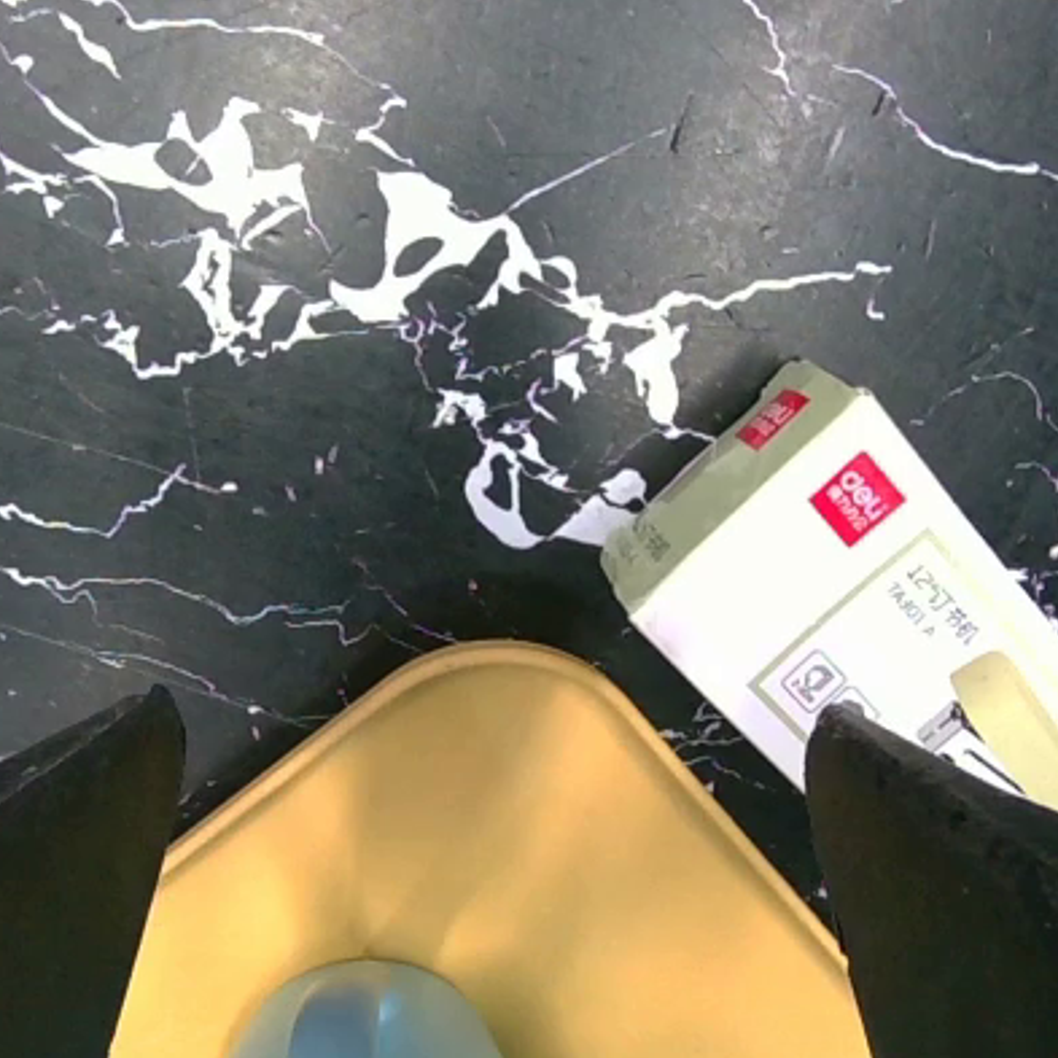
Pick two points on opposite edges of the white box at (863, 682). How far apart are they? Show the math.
Actual size ≈ 5.3 cm
Opposite edges: (767, 759), (1005, 570)
Apparent size = sqrt((1005 - 767)^2 + (759 - 570)^2) = 304 px
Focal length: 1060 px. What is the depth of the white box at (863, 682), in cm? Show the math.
Distance = focal length * actual size / apparent size = 1060 * 5.3 / 304 = 18.5 cm
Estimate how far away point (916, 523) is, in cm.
17.9
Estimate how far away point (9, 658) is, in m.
0.211
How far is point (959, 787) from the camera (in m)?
0.105
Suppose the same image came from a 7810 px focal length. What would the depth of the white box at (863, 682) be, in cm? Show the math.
Distance = focal length * actual size / apparent size = 7810 * 5.3 / 304 = 136.2 cm
